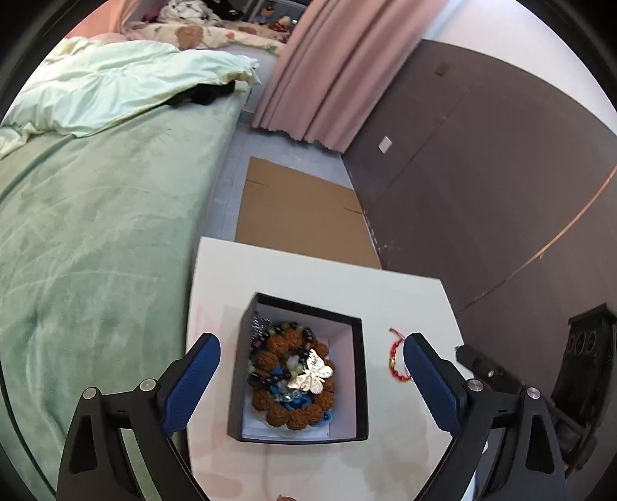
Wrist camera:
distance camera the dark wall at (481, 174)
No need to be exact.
65cm
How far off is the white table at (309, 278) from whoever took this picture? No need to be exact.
30cm
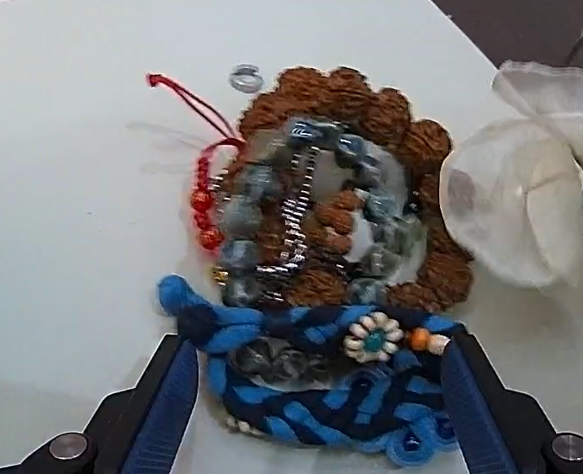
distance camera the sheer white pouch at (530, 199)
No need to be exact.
13cm
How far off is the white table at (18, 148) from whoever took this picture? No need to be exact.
16cm
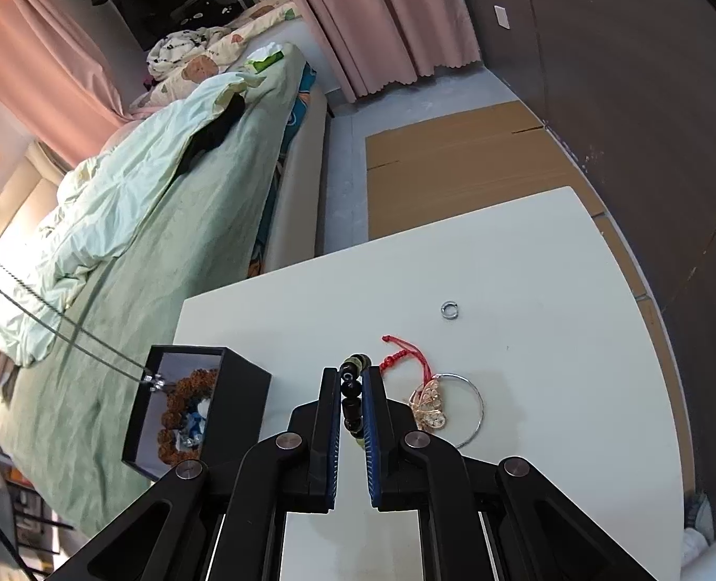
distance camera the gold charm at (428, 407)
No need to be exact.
19cm
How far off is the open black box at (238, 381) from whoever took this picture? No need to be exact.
22cm
